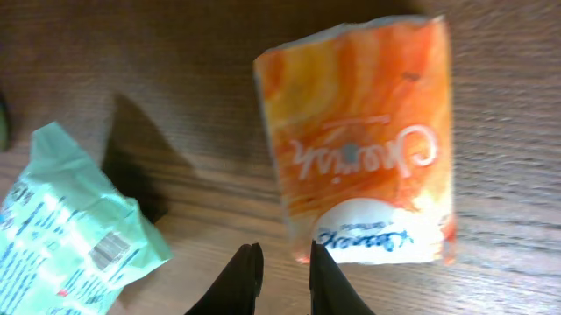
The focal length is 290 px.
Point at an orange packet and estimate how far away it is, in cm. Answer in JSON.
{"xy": [359, 139], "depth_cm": 9.9}
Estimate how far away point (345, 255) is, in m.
0.111
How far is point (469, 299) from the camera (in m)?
0.114
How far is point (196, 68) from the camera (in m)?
0.121
